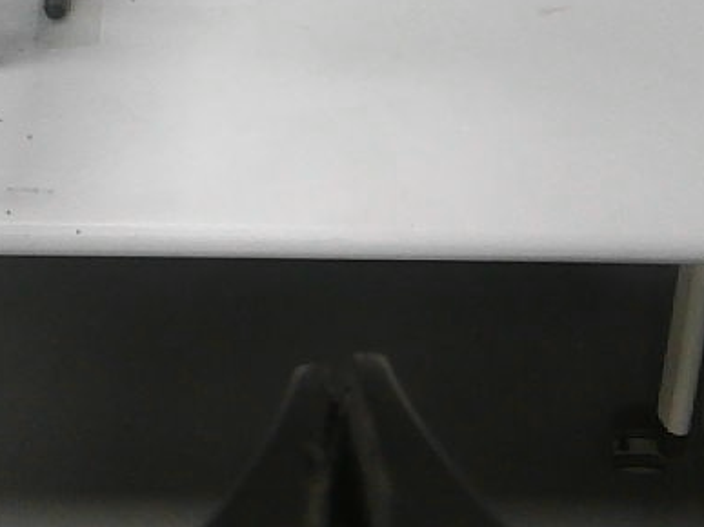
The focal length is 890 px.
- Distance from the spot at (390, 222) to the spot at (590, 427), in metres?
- 0.805 metres
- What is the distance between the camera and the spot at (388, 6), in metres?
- 0.436 metres
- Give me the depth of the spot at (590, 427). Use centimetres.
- 112.6 centimetres
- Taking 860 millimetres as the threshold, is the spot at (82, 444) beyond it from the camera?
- Yes
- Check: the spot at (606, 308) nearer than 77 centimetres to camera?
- No
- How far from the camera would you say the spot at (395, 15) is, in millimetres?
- 434 millimetres
